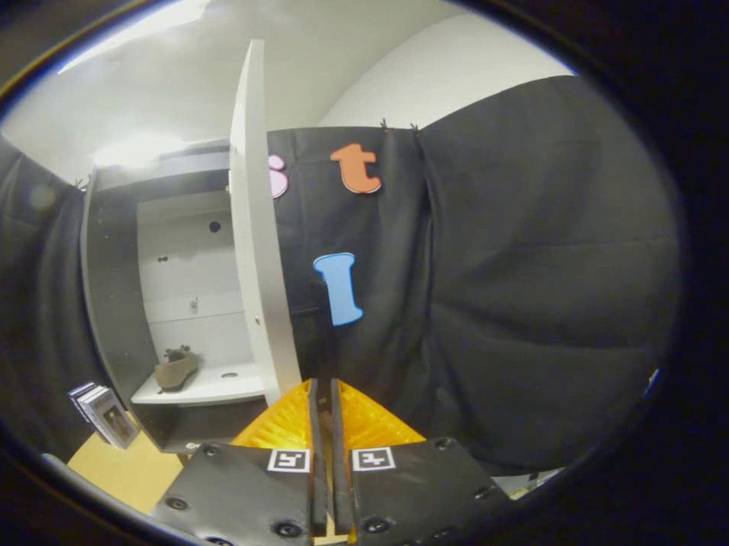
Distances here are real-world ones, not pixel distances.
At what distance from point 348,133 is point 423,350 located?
1110mm

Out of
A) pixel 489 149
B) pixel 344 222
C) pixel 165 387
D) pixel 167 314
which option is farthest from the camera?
pixel 344 222

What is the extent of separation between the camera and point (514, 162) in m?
0.59

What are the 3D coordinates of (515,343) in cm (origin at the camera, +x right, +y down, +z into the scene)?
(49.2, 24.5, 65.9)

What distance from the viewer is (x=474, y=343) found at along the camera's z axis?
0.81 m

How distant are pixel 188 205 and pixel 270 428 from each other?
2.462 ft

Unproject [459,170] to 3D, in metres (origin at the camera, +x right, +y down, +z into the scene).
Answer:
(0.362, -0.429, 0.800)

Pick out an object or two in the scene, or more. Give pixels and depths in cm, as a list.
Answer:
- brown suede shoe (177, 370): 36.6 cm

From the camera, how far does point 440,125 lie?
0.81 metres

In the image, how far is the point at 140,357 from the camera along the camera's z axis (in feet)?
1.25

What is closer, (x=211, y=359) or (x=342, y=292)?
(x=211, y=359)

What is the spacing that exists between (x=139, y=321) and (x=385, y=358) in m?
0.89

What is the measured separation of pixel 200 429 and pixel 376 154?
125.3 centimetres

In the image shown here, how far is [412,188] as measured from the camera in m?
0.94

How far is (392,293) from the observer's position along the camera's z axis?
93.6 cm

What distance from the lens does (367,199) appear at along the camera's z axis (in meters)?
0.91

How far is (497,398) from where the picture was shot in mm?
691
